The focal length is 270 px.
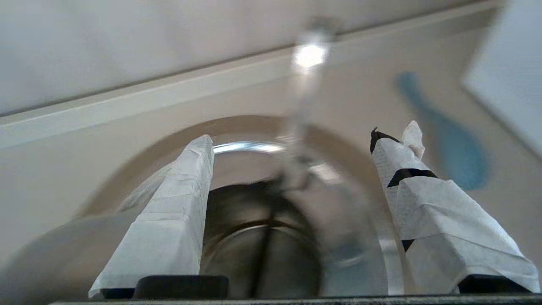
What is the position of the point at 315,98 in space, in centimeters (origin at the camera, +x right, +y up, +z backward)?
(4.7, 6.1, -30.0)

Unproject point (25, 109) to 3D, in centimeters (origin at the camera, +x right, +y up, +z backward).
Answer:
(-26.6, 4.8, -29.0)

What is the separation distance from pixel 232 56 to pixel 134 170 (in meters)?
0.166

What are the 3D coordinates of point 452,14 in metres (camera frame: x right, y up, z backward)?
(0.223, 0.172, -0.333)

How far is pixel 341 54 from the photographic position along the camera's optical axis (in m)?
0.321

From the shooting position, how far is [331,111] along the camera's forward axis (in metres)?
0.290

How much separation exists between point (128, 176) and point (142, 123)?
0.065m

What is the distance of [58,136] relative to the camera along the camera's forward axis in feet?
0.949

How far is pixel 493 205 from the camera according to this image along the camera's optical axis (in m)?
0.231

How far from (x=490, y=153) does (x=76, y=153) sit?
1.336ft

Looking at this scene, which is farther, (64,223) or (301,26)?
(301,26)

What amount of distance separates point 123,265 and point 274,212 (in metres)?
0.188

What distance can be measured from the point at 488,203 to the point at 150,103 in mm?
342

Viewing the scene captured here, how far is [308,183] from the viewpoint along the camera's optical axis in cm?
25.6

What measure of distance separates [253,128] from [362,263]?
0.156 m

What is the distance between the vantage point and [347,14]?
1.055ft

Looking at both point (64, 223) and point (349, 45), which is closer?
point (64, 223)

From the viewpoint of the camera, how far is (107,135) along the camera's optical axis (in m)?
0.287

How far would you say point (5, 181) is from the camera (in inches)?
10.37

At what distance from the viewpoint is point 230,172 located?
0.850ft

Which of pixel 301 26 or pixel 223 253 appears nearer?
pixel 223 253
